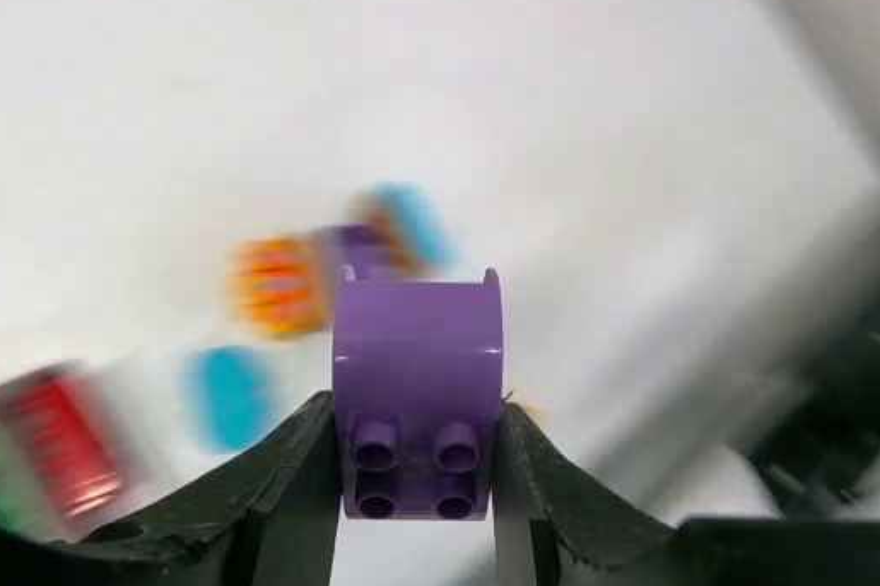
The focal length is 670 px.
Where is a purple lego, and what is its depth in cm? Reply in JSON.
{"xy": [417, 390], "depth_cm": 13.1}
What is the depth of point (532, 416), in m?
0.497
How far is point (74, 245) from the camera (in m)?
0.417
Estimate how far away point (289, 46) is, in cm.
49.5
